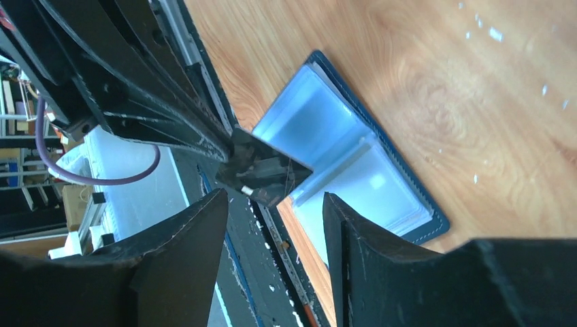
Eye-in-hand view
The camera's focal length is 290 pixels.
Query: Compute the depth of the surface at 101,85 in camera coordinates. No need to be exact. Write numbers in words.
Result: Sixteen centimetres
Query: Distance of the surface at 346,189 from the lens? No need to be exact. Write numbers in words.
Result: Twenty-one centimetres
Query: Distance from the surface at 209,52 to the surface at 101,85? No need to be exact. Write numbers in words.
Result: Twenty-one centimetres
